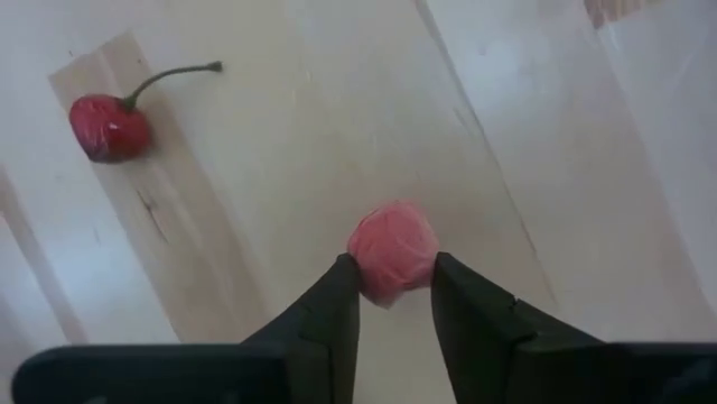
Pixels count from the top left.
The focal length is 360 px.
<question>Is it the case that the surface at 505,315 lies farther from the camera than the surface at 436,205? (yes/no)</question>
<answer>no</answer>
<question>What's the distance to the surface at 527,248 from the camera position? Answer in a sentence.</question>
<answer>The distance from the camera to the surface at 527,248 is 0.12 m.</answer>
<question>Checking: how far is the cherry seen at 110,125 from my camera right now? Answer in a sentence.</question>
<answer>The cherry seen at 110,125 is at a depth of 0.12 m.</answer>
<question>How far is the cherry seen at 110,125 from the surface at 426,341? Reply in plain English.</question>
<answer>Straight-line distance, the cherry seen at 110,125 to the surface at 426,341: 0.13 m.</answer>
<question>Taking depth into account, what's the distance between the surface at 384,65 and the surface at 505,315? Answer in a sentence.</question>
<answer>distance from the surface at 384,65 to the surface at 505,315 is roughly 0.09 m</answer>
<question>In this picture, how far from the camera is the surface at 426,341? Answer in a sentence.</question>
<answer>In camera coordinates, the surface at 426,341 has a depth of 0.13 m.</answer>
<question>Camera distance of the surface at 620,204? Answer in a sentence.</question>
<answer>The image puts the surface at 620,204 at a depth of 0.12 m.</answer>
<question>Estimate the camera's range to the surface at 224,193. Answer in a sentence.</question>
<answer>From where the picture was taken, the surface at 224,193 is about 0.13 m away.</answer>
